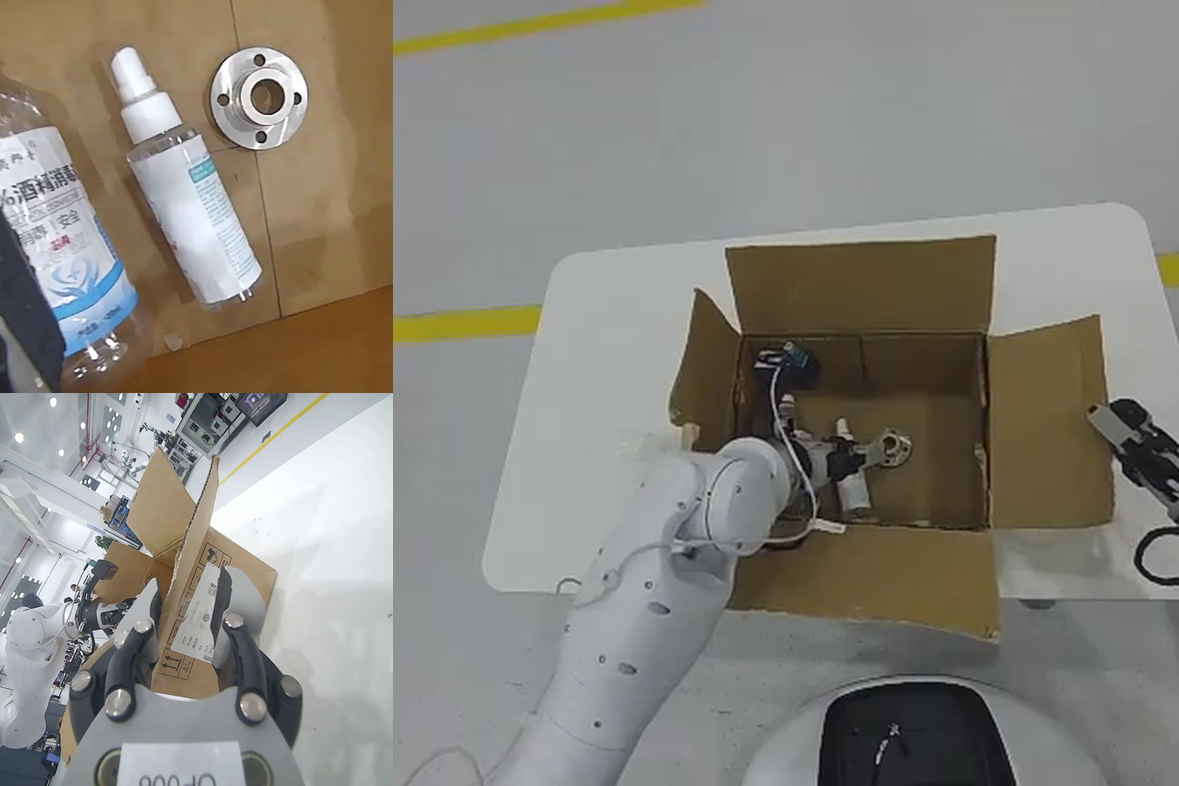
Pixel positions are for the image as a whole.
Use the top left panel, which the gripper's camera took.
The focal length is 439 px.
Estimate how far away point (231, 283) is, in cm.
22.5
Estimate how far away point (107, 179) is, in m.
0.243
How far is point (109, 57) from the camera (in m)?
0.234
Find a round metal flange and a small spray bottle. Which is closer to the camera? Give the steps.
Round metal flange: at (260, 97), depth ≈ 25.2 cm
Small spray bottle: at (189, 205), depth ≈ 21.4 cm
Depths: 21.4 < 25.2
Closer to the camera: small spray bottle
